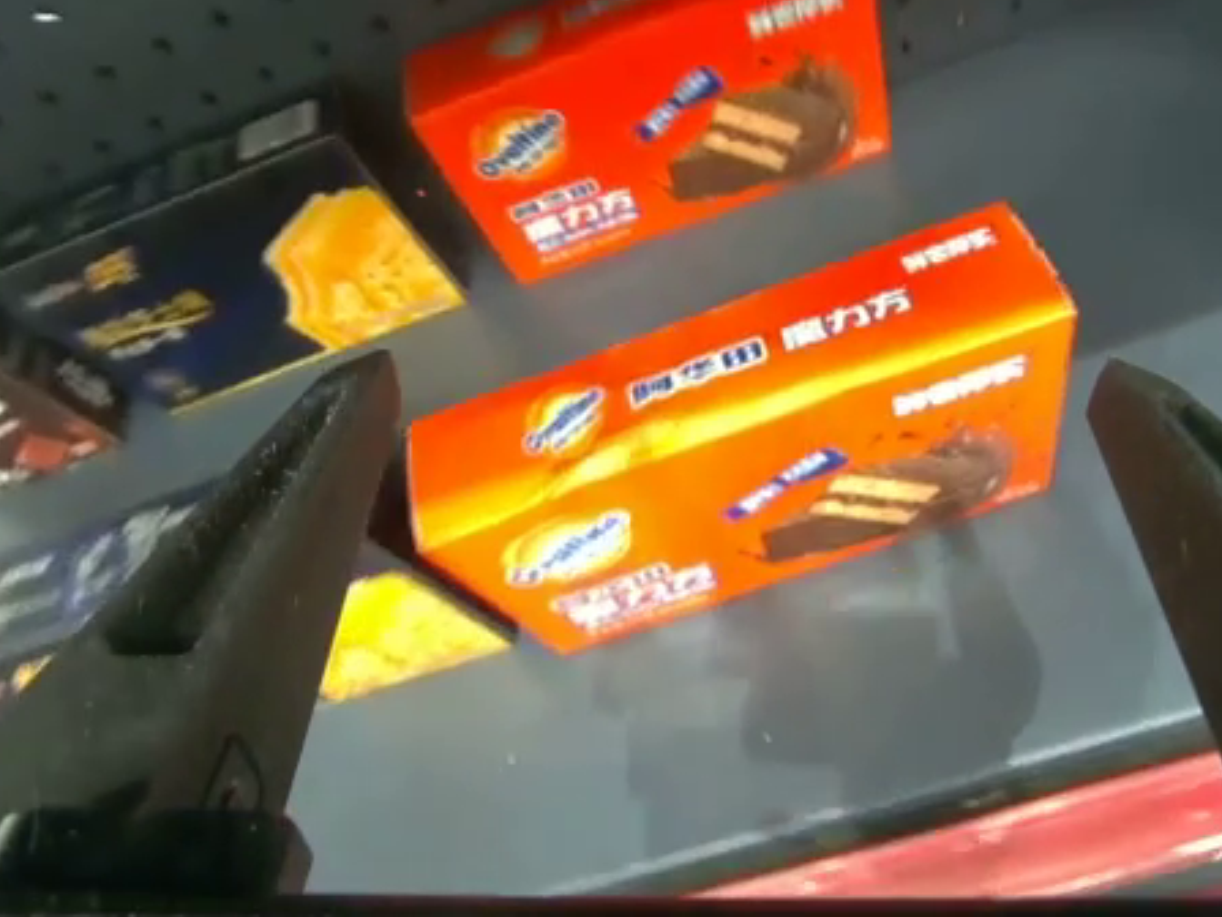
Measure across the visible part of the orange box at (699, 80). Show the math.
Actual size ~ 17.4 cm
Edges: (446, 174), (874, 16)
Size in the image = sqrt((874 - 446)**2 + (174 - 16)**2) = 456 px
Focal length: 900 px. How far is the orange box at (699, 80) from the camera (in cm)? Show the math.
Depth = focal length * actual size / size in the image = 900 * 17.4 / 456 = 34.3 cm
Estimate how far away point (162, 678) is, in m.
0.074
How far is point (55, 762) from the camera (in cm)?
6.7
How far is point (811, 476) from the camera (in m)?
0.253
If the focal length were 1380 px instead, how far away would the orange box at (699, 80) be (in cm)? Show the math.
Depth = focal length * actual size / size in the image = 1380 * 17.4 / 456 = 52.7 cm
